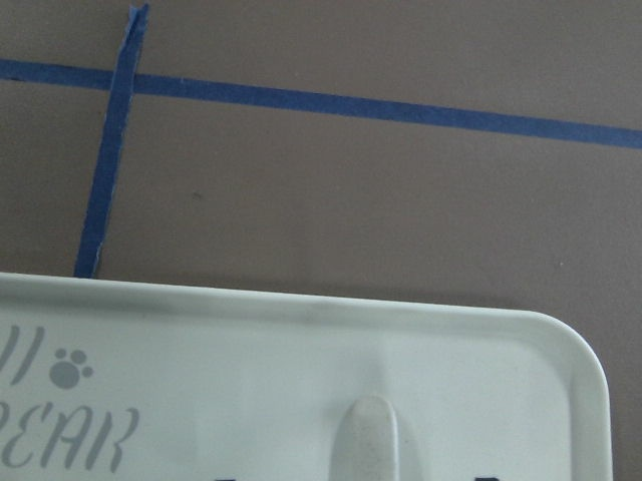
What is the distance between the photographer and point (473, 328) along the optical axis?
196 mm

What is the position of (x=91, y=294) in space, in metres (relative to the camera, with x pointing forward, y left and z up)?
(0.183, 0.090, -0.020)

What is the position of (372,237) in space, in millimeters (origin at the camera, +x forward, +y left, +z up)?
(205, -22, 2)

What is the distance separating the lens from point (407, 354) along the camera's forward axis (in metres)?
0.19

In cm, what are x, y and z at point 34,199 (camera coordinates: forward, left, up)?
(19.7, 12.1, 1.8)

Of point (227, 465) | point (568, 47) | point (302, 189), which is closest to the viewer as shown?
point (227, 465)

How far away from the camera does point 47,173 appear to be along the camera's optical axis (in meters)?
0.20

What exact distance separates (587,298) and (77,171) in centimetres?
23.0

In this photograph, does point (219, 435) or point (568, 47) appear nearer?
point (219, 435)

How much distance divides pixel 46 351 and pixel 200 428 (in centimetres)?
6.8

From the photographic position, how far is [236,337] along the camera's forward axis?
0.19m

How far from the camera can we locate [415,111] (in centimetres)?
21.8

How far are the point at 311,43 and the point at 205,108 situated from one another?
60 mm

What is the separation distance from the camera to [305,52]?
220 millimetres

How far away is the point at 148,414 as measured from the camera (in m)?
0.18

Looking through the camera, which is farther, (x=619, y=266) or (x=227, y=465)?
(x=619, y=266)

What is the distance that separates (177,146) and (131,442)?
123 millimetres

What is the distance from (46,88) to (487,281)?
0.21 m

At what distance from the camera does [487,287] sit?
0.20 metres

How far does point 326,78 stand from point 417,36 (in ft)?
0.17

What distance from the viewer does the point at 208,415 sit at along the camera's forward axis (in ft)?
0.60

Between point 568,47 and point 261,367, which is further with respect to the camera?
point 568,47

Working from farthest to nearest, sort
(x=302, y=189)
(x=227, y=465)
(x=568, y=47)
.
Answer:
(x=568, y=47) > (x=302, y=189) > (x=227, y=465)
